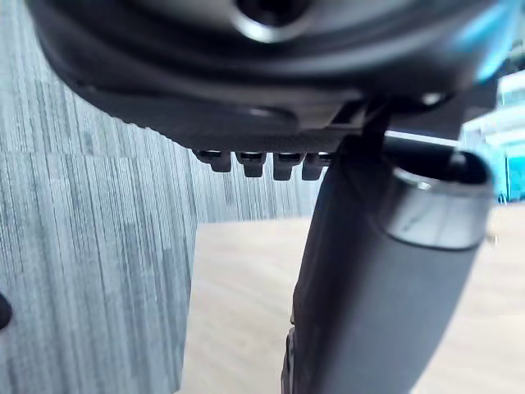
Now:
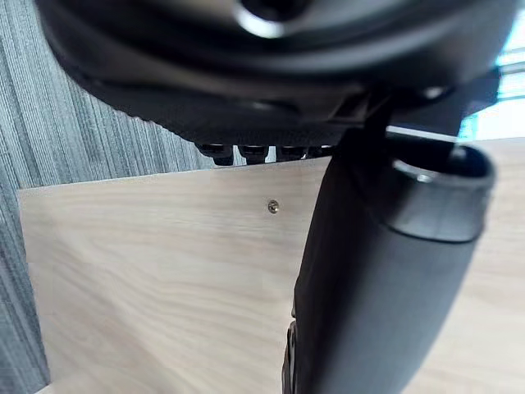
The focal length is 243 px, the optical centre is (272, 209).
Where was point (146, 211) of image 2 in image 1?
hidden
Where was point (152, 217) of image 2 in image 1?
hidden
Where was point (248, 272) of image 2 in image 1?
hidden
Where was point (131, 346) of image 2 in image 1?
hidden
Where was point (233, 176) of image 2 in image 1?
hidden
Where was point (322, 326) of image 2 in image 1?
on the gripper
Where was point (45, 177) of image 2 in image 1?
[200, 216]
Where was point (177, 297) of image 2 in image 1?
hidden
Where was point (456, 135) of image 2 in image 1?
on the gripper
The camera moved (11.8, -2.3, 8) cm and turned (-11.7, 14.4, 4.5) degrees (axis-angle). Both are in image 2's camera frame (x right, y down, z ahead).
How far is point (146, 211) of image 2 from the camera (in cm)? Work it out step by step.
In image 1: hidden, so can't triangulate
Depth by eye ≈ 26.3 cm
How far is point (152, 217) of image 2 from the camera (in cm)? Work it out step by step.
In image 1: hidden, so can't triangulate
Depth by eye ≈ 25.7 cm
